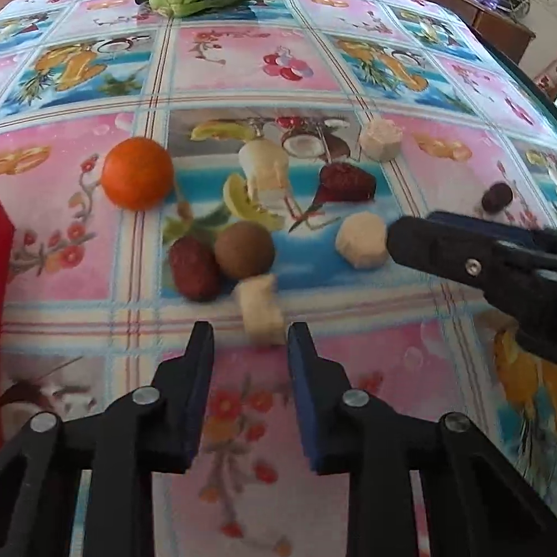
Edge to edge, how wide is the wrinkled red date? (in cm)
1.8 cm
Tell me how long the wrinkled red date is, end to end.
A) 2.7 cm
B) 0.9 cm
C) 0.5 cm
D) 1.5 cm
A
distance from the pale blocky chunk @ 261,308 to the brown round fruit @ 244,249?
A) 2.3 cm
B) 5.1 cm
A
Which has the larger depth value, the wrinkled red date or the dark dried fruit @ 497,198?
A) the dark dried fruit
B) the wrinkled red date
A
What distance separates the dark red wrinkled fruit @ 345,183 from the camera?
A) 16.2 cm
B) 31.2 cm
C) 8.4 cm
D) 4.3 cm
A
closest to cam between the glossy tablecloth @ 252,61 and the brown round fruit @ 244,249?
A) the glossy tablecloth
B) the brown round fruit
B
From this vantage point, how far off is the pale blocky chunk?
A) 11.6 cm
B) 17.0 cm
A
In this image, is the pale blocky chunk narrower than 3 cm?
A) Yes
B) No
A
